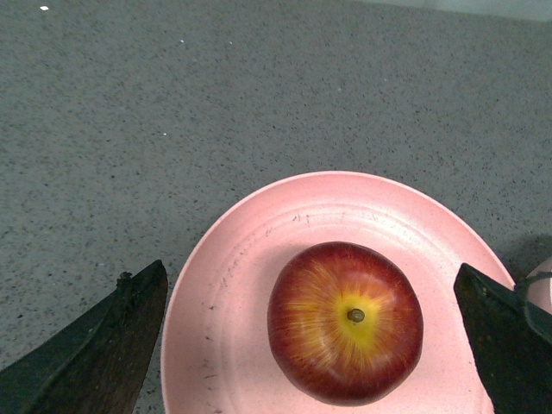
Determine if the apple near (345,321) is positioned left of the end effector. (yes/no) No
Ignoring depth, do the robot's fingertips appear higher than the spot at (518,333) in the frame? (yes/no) Yes.
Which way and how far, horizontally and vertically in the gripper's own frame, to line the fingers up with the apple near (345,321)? The alignment correction needed for the apple near (345,321) in gripper coordinates is 0.8 in right and 2.1 in down.
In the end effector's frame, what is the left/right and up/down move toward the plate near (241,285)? The gripper should go 1.3 in left and 3.3 in down.
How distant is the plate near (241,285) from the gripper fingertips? About 5.0 in from the plate near (241,285).
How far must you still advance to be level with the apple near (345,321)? About 1.2 in along the axis.
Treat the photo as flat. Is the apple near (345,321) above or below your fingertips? The apple near (345,321) appears below the fingertips in the photo.
